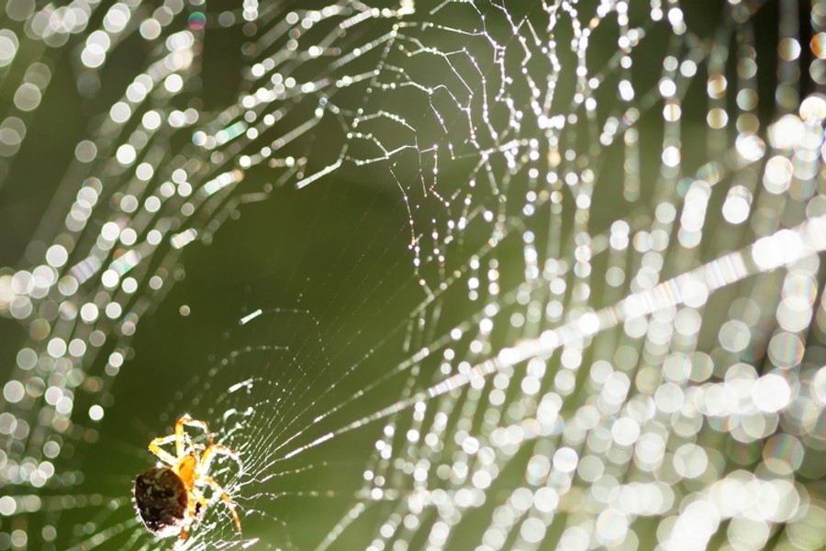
<question>For my lab report, what is the width of the spider at [180, 483]?</question>
<answer>Roughly 0.013 meters.</answer>
<question>So how far away from us is the spider at [180, 483] in this picture?</question>
<answer>The camera is 0.172 meters from the spider at [180, 483].</answer>
